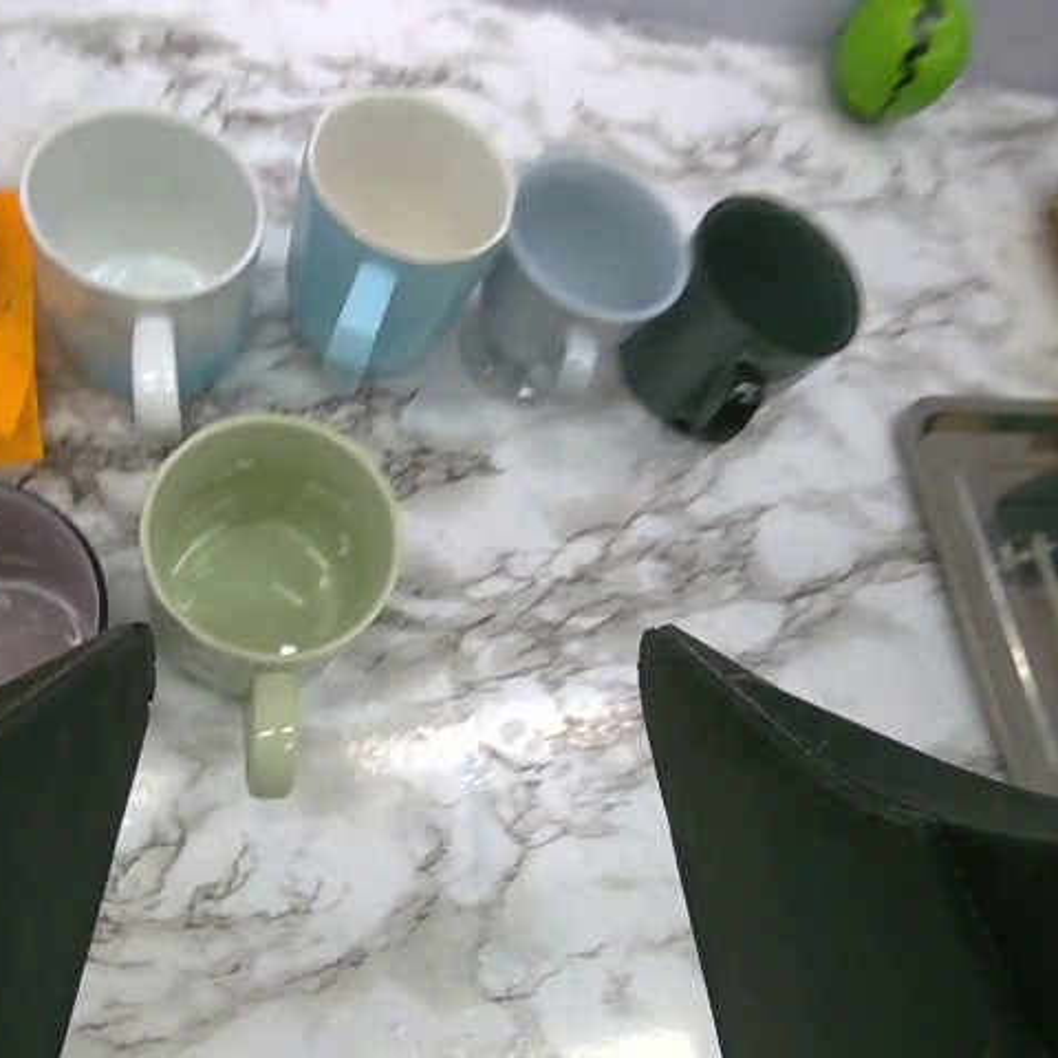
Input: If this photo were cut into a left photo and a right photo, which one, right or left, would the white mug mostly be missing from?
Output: Right.
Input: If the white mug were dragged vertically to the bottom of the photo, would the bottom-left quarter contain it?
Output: Yes.
